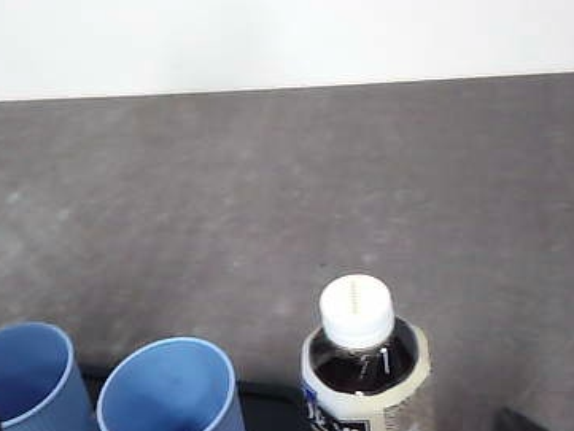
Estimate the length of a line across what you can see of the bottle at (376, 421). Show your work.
Real size: about 5.7 cm
Endpoints: (312, 427), (433, 417)
Size in pixels = sqrt((433 - 312)^2 + (427 - 417)^2) = 121 px
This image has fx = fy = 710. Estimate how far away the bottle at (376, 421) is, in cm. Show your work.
Distance = focal length * real size / size in pixels = 710 * 5.7 / 121 = 33.4 cm
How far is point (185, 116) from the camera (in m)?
0.826
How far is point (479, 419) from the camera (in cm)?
48.3
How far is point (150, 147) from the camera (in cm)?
79.3
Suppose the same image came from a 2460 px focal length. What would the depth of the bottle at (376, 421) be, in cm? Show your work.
Distance = focal length * real size / size in pixels = 2460 * 5.7 / 121 = 115.9 cm
